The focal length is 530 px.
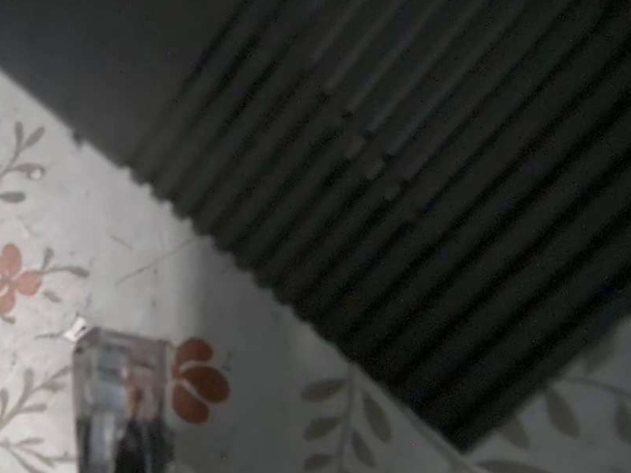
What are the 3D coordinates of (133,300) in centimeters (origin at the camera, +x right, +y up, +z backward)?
(-3.1, -1.1, -8.9)

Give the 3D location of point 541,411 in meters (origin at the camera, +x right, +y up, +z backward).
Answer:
(0.034, -0.026, -0.104)

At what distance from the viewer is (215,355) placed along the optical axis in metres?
0.093

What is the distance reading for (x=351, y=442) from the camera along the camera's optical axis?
0.331ft

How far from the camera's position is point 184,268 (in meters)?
0.088

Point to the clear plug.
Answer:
(123, 405)

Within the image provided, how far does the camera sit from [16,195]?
8.1 cm

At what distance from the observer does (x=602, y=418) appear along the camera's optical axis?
105 mm

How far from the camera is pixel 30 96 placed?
7.7 cm

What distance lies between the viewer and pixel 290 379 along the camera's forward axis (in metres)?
0.096

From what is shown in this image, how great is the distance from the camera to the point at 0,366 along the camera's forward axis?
8.8cm

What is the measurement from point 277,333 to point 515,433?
0.041 metres
